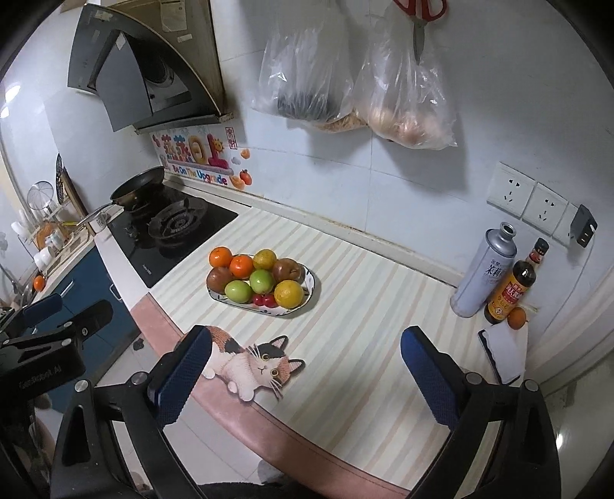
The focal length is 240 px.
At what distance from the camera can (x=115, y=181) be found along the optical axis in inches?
37.33

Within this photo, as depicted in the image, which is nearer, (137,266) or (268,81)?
(268,81)

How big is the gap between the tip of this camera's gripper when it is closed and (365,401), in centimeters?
35.2

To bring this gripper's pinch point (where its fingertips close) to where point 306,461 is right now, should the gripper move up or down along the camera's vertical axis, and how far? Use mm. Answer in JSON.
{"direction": "down", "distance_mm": 314}

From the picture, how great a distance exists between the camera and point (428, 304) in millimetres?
506

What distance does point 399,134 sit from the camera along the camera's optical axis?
1.003 feet

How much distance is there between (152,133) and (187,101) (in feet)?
2.296

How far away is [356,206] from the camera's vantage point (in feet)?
1.927

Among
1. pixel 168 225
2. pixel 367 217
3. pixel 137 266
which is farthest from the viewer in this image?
pixel 168 225

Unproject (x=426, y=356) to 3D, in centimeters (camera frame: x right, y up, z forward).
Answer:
(5.2, -4.1, 8.6)

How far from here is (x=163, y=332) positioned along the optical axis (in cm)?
50.4

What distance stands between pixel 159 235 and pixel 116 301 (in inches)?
31.57

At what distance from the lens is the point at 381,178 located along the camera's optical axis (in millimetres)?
491

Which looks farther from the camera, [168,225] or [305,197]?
[168,225]

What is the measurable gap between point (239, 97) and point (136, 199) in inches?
26.41

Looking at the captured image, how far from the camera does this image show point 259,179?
0.741m

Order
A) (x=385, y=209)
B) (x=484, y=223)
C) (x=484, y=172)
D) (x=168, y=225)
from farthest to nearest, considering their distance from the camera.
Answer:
(x=168, y=225), (x=385, y=209), (x=484, y=223), (x=484, y=172)

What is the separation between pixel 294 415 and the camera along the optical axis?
37.0cm

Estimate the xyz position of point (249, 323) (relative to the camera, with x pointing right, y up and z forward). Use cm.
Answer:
(-12.6, -14.1, 51.5)

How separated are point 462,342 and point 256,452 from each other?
483mm

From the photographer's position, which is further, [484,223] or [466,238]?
[466,238]

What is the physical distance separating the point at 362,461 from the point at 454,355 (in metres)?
0.290

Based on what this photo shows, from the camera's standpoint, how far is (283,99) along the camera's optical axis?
0.357 meters

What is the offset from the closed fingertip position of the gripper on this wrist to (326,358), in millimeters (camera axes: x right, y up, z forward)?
(41, -158, 318)

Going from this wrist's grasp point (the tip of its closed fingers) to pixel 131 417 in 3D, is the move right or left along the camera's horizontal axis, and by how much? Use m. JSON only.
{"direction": "left", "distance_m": 0.055}

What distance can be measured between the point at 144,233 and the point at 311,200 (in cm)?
68.9

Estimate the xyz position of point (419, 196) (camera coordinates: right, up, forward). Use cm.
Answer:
(24.8, 14.0, 46.0)
